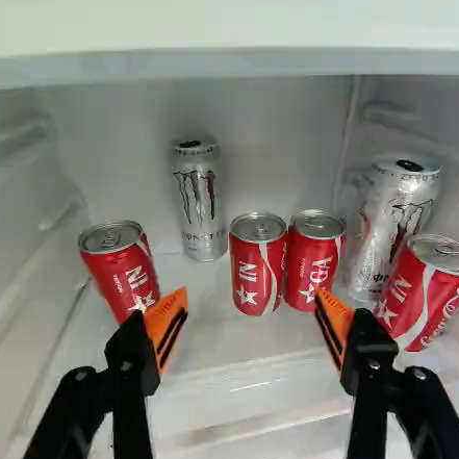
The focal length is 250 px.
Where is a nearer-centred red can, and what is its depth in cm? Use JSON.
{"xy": [258, 269], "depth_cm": 23.6}
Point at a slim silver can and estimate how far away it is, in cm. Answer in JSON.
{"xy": [199, 205], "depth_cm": 30.1}
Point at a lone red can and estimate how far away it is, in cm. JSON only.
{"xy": [120, 271], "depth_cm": 22.0}
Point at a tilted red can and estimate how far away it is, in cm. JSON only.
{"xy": [431, 295], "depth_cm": 19.8}
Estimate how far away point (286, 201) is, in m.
0.390
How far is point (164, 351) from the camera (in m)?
0.149
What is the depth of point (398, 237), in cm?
23.1
